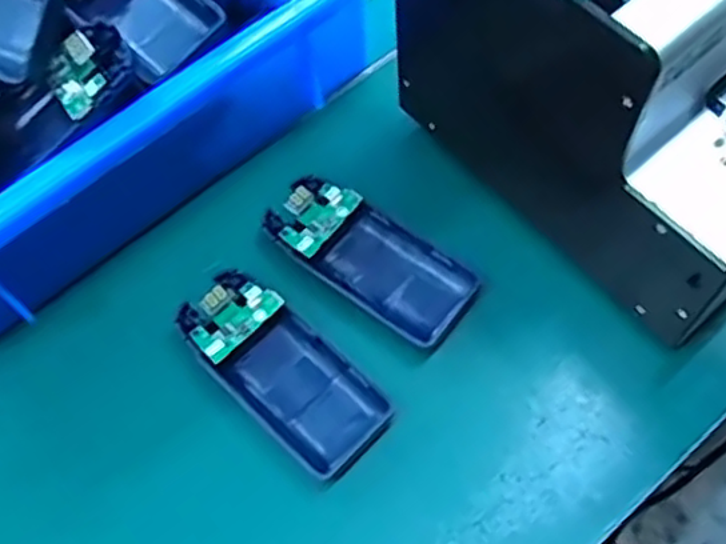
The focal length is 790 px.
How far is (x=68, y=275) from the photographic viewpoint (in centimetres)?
38.2

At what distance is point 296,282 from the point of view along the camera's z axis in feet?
1.21

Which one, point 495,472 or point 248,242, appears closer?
point 495,472

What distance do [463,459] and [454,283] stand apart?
79mm

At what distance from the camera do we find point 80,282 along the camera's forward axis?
38.6 centimetres

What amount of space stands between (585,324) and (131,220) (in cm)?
22.2

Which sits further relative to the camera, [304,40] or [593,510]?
[304,40]

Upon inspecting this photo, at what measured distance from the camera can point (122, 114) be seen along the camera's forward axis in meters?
0.34

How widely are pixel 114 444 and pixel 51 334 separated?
0.06 meters

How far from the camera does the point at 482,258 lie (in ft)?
1.20

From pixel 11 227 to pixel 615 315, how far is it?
0.850 ft

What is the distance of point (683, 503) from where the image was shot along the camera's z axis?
1018 mm

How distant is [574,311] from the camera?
1.167ft

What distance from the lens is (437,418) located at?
0.34 metres

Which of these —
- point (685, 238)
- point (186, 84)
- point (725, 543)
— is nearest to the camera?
point (685, 238)

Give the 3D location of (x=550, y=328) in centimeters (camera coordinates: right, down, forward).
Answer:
(8.4, 2.5, 35.1)

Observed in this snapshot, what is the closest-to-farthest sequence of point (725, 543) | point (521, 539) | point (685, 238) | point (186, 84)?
point (685, 238) → point (521, 539) → point (186, 84) → point (725, 543)

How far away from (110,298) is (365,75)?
0.586 ft

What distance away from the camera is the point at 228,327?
349mm

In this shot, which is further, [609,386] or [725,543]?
[725,543]

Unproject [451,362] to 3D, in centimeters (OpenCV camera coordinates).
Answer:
(3.9, 3.9, 34.4)

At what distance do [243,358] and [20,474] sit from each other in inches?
4.23

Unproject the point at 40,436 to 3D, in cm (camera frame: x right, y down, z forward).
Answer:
(-14.3, 7.3, 35.6)
